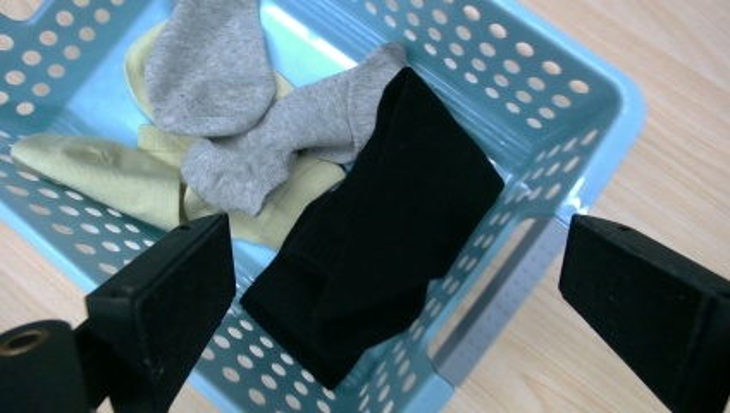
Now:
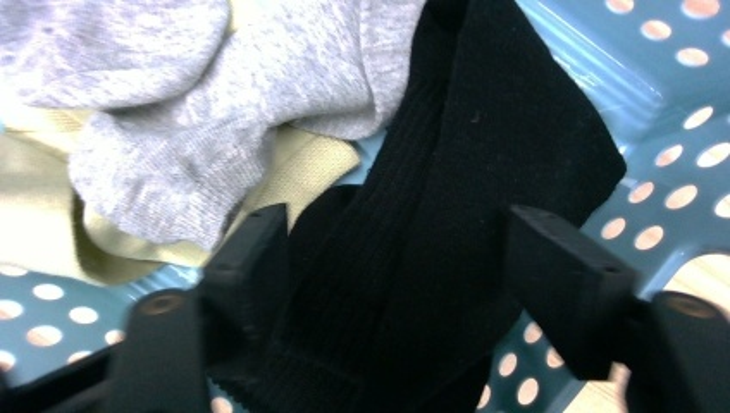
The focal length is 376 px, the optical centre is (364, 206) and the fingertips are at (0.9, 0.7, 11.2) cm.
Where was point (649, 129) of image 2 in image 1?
[524, 165]
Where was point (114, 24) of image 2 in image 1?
[214, 94]
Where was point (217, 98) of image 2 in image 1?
[265, 134]
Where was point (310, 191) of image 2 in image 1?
[314, 193]
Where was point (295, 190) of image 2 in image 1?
[305, 191]
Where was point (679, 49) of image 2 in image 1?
[526, 118]
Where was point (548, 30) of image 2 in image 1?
[460, 105]
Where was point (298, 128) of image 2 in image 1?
[309, 155]
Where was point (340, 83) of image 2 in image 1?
[335, 129]
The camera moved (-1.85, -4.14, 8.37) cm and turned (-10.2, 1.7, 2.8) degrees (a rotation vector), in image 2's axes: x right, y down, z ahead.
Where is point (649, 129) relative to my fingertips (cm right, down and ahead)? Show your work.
In image 1: (524, 165)
Lens distortion: small
Corrected for the turn = (524, 165) rotated by (10.2, -1.7, -2.8) degrees = (513, 88)
Disparity in x = 513 - 649 = -136 px
Pixels from centre = 513 - 364 = 149 px
Depth = (focal length · move right - pixels from centre · move ahead) / disparity = (376 · (-1.85) - 149 · 8.37) / (-136) = (-695.6 - 1247.13) / (-136) = -1942.73 / (-136) = 14.3 cm
Right of the camera ≈ 11.0 cm
Down from the camera ≈ -2.9 cm
Offset = (right, down, depth) - fingertips = (11.0, -2.9, 14.3) - (0.9, 0.7, 11.2) = (10.1, -3.6, 3.1) cm
Would the fingertips close on that exact spot? no
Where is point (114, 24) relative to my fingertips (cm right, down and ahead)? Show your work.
In image 1: (214, 94)
Lens distortion: small
Corrected for the turn = (214, 94) rotated by (10.2, -1.7, -2.8) degrees = (182, 23)
Disparity in x = 182 - 114 = 68 px
Pixels from centre = 182 - 364 = -182 px
Depth = (focal length · move right - pixels from centre · move ahead) / disparity = (376 · (-1.85) - (-182) · 8.37) / 68 = (-695.6 - (-1523.34)) / 68 = 827.74 / 68 = 12.2 cm
Right of the camera = (x - centre x) · depth / focal length = (114 - 364) · 12.2 / 376 = -8.1 cm
Down from the camera = (y - centre y) · depth / focal length = (24 - 206) · 12.2 / 376 = -5.9 cm
Offset = (right, down, depth) - fingertips = (-8.1, -5.9, 12.2) - (0.9, 0.7, 11.2) = (-9.0, -6.6, 1.0) cm
Would the fingertips close on that exact spot? no
